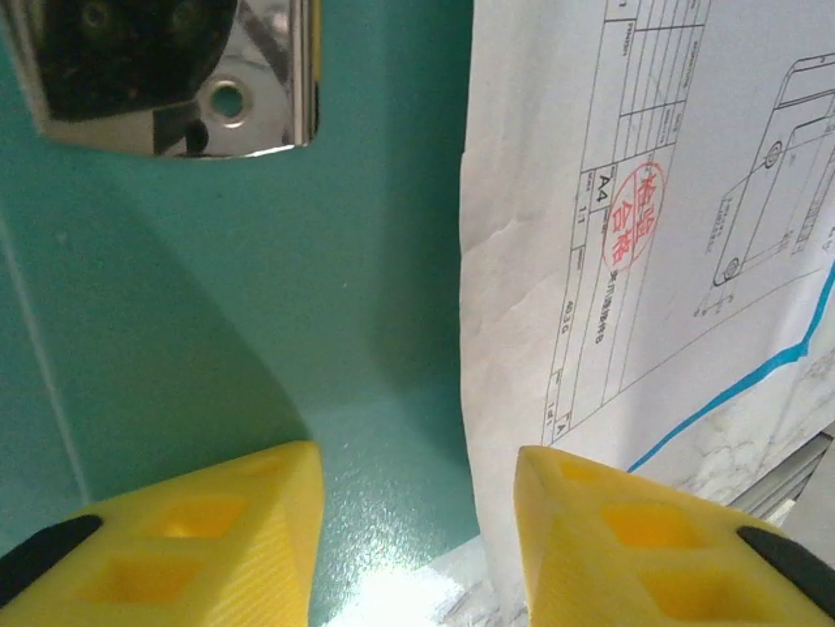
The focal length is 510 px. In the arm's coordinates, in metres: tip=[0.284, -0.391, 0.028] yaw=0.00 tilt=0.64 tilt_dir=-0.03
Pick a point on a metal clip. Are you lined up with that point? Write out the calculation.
Metal clip: at (196, 79)
Where the gripper would land if lowered vertically: (384, 431)
Error right in the picture ≈ -0.024 m
Error up in the picture ≈ 0.067 m
Picture right, in the arm's axes = (cos(yaw), sin(yaw)) = (cos(0.00), sin(0.00)) = (1.000, 0.000)
Picture up, in the arm's axes = (-sin(yaw), cos(yaw)) = (0.000, 1.000)
Move = error right × picture right + error up × picture up = -0.024 × (1.000, 0.000) + 0.067 × (0.000, 1.000) = (-0.024, 0.067) m
Target = tip + move = (0.284, -0.391) + (-0.024, 0.067) = (0.260, -0.324) m
Length of the move = √((-0.024)² + 0.067²) = 0.071 m
Lined up (within 0.02 m)? 0.071 ≥ 0.02, so no
